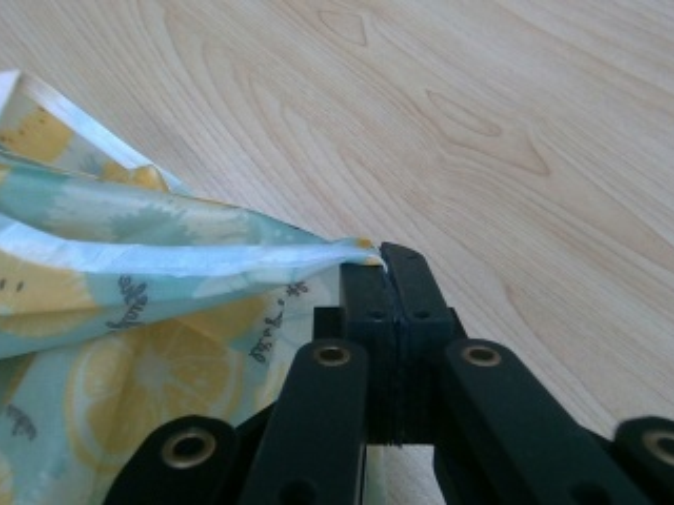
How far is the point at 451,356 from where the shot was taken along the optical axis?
72mm

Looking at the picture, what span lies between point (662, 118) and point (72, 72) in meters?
0.25

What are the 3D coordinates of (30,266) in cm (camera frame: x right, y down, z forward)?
(-6.3, 0.3, 9.4)

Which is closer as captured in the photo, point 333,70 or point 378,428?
point 378,428

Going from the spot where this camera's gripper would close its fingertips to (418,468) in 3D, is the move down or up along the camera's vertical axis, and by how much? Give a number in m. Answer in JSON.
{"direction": "down", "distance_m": 0.055}

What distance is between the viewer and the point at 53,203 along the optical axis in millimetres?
108

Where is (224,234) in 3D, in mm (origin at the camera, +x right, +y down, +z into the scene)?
(-28, -4, 113)

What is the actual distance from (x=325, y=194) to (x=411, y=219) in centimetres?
3.4

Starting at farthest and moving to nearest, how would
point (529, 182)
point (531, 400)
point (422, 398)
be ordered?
point (529, 182) > point (422, 398) > point (531, 400)

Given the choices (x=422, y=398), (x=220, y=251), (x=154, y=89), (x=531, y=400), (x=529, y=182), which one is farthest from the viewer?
(x=154, y=89)

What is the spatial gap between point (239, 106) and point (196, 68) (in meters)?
0.03

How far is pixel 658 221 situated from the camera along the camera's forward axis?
168mm

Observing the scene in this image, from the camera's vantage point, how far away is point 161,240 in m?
0.11

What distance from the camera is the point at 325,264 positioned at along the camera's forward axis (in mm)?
109

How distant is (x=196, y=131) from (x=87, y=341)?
0.381 ft

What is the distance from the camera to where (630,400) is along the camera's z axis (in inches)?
5.66

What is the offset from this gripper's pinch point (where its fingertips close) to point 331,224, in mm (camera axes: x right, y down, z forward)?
(-11, -19, 58)

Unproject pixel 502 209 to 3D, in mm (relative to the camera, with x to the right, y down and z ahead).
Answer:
(62, -16, 171)

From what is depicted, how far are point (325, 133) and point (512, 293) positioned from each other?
95mm

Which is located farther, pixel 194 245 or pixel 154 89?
pixel 154 89

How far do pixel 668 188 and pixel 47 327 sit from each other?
0.678 ft

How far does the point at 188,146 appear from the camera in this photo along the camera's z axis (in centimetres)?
18.6

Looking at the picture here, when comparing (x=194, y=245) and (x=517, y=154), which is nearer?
(x=194, y=245)

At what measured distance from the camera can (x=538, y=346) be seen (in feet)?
0.50

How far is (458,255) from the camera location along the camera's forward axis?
164 mm

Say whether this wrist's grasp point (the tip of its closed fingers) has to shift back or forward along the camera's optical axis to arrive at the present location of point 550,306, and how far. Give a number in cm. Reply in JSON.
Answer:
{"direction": "forward", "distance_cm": 4.4}

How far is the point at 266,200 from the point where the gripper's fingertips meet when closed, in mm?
78
